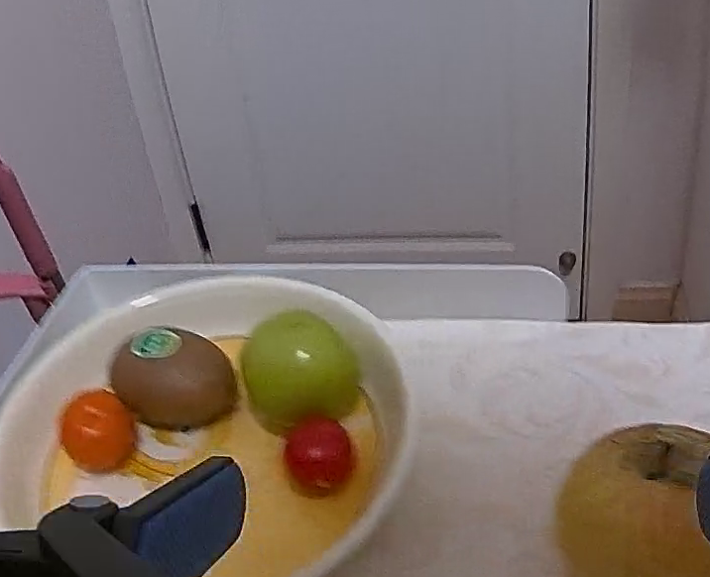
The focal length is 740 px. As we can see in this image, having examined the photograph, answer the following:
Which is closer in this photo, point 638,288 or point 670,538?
point 670,538

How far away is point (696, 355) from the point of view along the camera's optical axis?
1.108ft

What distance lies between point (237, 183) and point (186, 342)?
1.098 meters

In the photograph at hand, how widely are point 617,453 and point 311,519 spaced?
0.420ft

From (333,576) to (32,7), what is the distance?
1021 millimetres

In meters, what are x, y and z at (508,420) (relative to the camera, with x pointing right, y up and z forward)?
(0.069, -0.060, 0.327)

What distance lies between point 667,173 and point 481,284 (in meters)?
1.008

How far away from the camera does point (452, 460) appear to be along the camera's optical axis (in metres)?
0.315

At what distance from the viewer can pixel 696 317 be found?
3.976 feet

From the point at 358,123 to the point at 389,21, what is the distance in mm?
198

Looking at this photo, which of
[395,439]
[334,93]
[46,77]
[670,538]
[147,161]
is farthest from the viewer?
[147,161]

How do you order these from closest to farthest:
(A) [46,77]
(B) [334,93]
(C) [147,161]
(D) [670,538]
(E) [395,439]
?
(D) [670,538], (E) [395,439], (A) [46,77], (B) [334,93], (C) [147,161]

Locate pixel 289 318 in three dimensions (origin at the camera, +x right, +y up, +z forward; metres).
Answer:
(-0.029, -0.013, 0.321)

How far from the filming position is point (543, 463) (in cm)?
30.5

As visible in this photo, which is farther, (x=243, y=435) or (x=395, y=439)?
(x=243, y=435)

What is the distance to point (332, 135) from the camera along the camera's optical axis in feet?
4.283

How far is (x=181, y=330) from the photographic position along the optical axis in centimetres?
35.0

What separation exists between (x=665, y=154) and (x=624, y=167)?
7.9cm

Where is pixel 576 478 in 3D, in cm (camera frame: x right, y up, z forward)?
(7.4, -6.5, 23.8)

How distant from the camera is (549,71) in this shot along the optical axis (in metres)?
1.151

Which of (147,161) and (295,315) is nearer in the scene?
(295,315)

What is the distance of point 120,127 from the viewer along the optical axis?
4.201ft

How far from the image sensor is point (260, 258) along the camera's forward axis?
1.511 m
